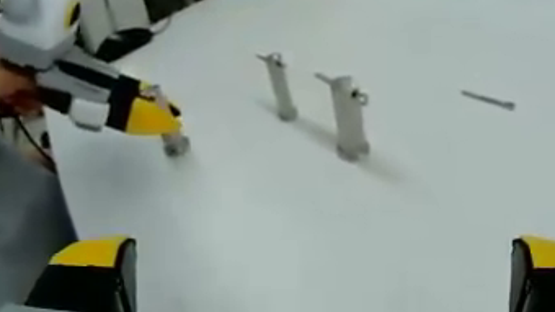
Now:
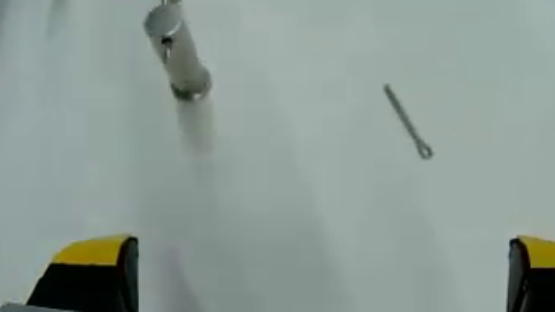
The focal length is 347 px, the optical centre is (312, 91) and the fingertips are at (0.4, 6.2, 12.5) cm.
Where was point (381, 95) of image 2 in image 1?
[461, 97]
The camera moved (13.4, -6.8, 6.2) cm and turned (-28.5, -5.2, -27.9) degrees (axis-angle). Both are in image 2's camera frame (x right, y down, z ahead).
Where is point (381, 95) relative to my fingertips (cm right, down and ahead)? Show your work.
Same point in image 1: (461, 97)
Lens distortion: small
Without the rotation = (461, 97) rotated by (28.5, 5.2, 27.9) degrees = (532, 6)
Shift in x = 532 - 381 = 151 px
Pixels from centre = 532 - 312 = 220 px
Depth = (focal length * move right - pixels from centre * move ahead) / shift = (347 * 13.4 - 220 * 6.2) / 151 = (4649.8 - 1364) / 151 = 3285.8 / 151 = 21.8 cm
Right of the camera = (x - centre x) * depth / focal length = (381 - 312) * 21.8 / 347 = 4.3 cm
Down from the camera = (y - centre y) * depth / focal length = (95 - 91) * 21.8 / 347 = 0.3 cm
From the fingertips = (right, down, depth) - fingertips = (4.3, 0.3, 21.8) - (0.4, 6.2, 12.5) = (3.9, -5.9, 9.3) cm
If I closed now, would that point be between the fingertips? no
